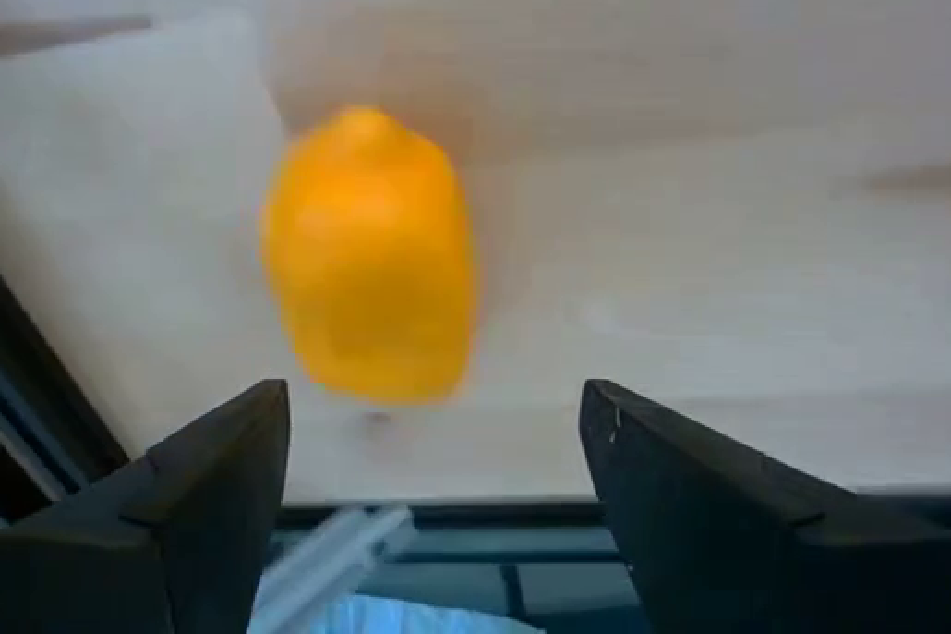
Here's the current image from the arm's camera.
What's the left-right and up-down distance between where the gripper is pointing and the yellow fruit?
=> It needs 0.6 inches to the left and 1.1 inches up.
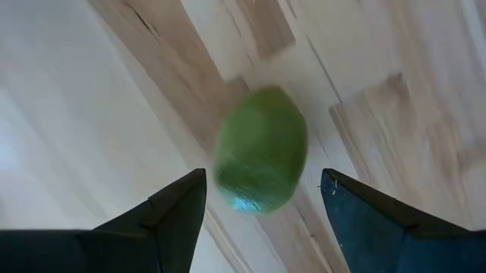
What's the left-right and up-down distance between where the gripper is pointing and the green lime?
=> It needs 0.1 inches to the left and 0.5 inches up.
